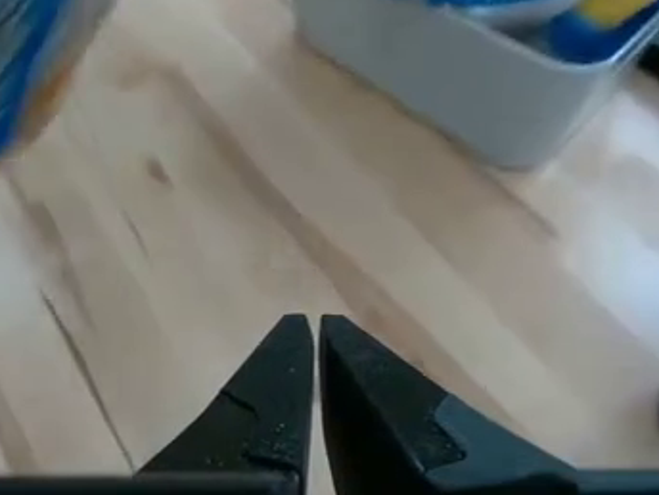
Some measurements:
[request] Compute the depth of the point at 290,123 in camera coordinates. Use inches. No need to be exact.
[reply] 14 inches
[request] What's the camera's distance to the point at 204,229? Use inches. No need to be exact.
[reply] 12 inches
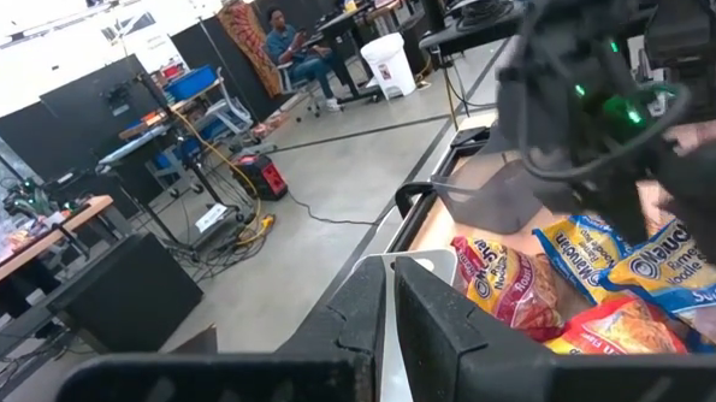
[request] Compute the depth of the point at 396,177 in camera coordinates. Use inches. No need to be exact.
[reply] 121 inches
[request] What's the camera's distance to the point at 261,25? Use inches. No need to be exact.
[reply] 212 inches
